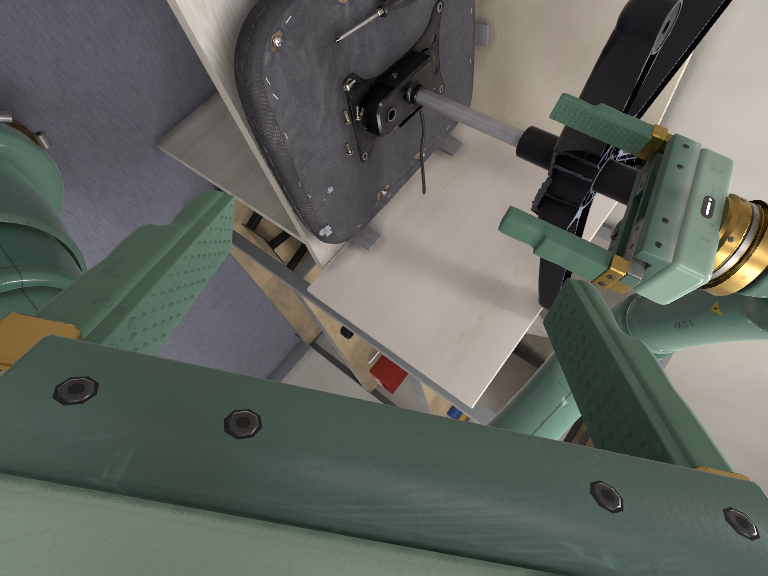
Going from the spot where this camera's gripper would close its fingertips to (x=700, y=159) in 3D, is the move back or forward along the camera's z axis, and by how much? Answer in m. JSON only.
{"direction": "forward", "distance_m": 0.169}

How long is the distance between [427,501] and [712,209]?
0.337 m

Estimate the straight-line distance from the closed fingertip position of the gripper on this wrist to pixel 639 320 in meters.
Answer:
0.426

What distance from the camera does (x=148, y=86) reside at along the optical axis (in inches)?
50.85

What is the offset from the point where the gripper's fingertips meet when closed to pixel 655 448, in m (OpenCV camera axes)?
(0.052, 0.042, -0.057)

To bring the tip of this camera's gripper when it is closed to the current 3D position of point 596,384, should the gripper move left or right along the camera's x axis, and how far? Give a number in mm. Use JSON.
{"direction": "right", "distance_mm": 52}

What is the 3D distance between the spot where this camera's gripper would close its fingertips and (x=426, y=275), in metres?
0.880

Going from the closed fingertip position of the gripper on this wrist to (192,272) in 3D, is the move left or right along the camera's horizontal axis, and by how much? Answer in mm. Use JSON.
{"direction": "left", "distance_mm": 55}

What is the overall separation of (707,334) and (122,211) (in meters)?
1.529

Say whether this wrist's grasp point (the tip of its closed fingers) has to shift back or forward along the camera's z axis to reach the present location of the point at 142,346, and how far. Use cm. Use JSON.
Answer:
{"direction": "back", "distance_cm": 5.5}

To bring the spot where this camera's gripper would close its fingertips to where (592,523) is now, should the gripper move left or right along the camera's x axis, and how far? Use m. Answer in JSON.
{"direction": "right", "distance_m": 0.022}

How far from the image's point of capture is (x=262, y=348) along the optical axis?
2414mm

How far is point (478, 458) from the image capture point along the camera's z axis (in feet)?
0.206

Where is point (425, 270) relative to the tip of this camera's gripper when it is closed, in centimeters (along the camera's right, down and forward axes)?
(9.0, -3.2, 88.2)

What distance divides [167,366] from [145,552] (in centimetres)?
2.6

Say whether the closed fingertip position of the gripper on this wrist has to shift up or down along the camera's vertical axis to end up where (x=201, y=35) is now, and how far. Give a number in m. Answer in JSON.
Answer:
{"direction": "up", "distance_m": 0.316}

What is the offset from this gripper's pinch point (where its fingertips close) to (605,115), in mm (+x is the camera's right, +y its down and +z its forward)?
(165, -124, 196)

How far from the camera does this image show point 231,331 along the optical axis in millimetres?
2138

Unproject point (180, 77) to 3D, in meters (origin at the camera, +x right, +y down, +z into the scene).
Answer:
(-0.607, -0.627, 1.350)

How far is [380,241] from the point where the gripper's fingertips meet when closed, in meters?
0.946
